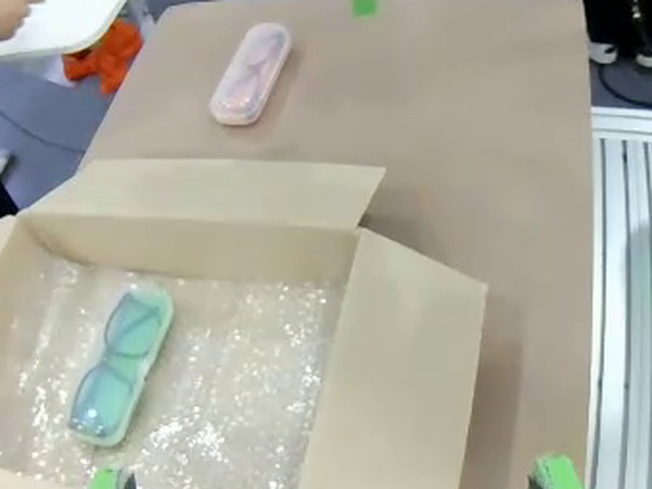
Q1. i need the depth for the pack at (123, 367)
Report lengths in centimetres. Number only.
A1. 61

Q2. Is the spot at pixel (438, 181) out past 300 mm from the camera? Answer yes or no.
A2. yes

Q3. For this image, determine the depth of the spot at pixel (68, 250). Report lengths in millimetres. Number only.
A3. 688

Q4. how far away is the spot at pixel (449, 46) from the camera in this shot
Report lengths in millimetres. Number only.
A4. 826

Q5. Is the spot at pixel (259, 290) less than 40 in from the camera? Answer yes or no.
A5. yes

